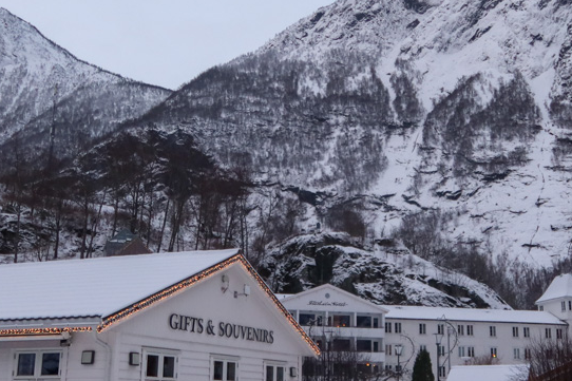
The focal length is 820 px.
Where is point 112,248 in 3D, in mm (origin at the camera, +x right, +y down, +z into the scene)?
(-6672, 2235, 32324)

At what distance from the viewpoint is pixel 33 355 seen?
56.5 ft

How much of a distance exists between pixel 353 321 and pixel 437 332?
31.8ft

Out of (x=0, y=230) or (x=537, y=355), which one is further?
(x=0, y=230)

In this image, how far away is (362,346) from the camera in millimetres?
74872

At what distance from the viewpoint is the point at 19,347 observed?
17325mm

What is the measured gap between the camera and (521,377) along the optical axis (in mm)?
31639

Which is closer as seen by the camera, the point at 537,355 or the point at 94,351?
the point at 94,351

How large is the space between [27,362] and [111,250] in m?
15.7

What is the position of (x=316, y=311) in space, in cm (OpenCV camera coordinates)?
(283, 1101, 7474)

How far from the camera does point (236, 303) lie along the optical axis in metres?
20.5

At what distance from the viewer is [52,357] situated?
55.9 feet

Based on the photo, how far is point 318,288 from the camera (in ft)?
246

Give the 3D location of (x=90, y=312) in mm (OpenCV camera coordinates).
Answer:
(-3763, 2364, 16230)

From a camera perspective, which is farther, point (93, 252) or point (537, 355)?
point (93, 252)

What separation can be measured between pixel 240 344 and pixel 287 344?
2581mm

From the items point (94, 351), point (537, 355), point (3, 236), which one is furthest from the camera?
point (3, 236)

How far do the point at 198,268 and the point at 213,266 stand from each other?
60cm

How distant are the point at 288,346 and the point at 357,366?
27.1ft

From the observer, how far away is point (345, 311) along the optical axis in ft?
248

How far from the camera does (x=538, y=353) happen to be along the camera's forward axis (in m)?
29.9

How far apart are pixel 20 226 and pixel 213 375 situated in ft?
190

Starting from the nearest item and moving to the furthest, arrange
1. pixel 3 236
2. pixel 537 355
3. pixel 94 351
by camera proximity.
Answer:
pixel 94 351
pixel 537 355
pixel 3 236
